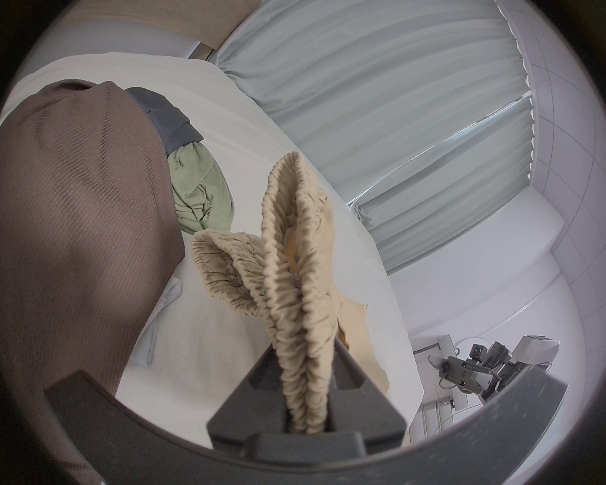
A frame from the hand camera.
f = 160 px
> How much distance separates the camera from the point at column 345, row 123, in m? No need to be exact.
about 0.90 metres
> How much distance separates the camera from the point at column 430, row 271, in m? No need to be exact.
about 1.72 metres
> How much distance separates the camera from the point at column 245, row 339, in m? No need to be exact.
about 0.16 metres
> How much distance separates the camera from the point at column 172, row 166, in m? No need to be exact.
about 0.15 metres
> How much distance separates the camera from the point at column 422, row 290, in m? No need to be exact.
about 1.71 metres
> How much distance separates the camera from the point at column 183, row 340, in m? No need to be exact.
about 0.11 metres
